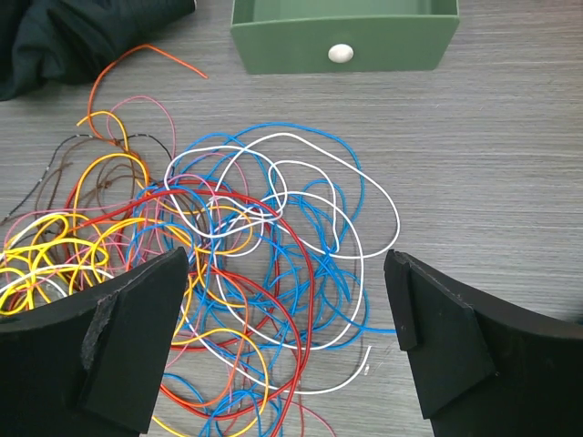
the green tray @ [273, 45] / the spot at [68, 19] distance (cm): 17.7
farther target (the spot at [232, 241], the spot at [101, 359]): spot at [232, 241]
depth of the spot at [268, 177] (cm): 32.6
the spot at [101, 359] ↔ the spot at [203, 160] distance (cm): 27.0
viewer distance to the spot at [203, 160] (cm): 33.7
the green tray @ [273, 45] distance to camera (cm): 30.9
